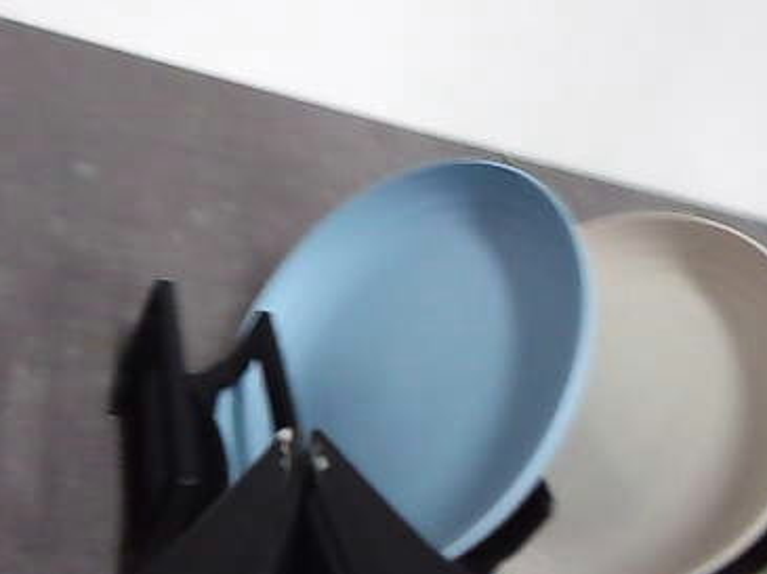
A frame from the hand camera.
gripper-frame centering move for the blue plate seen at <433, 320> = right by 6.1 cm, then down by 10.3 cm
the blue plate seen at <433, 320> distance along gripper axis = 28.7 cm
